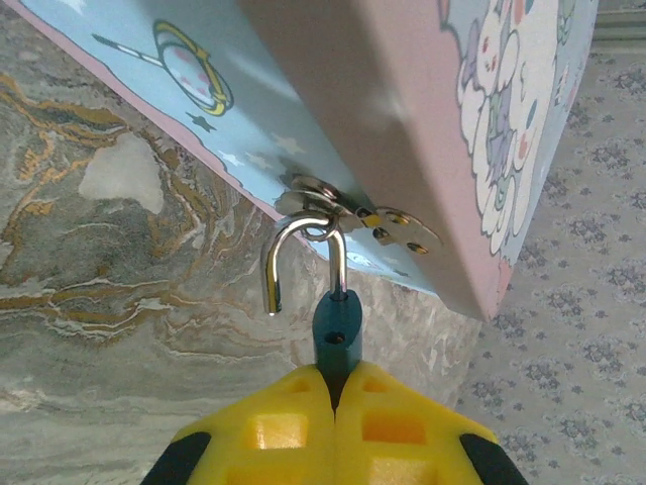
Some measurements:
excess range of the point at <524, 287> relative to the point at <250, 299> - 17.8 inches
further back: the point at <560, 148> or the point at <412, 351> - the point at <560, 148>
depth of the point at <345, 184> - 2.9 inches
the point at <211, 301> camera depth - 5.2 inches
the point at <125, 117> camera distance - 3.6 inches
